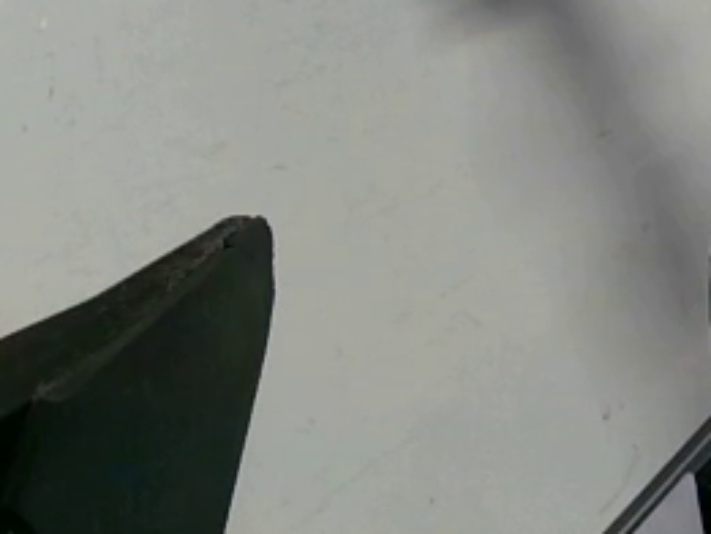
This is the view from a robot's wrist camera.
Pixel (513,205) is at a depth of 42 cm.
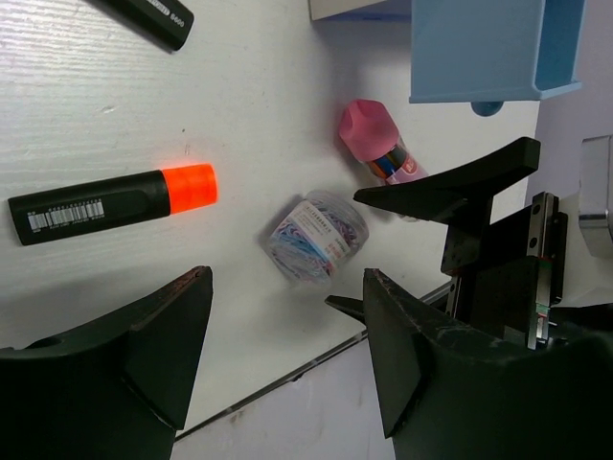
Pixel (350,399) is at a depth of 41 cm.
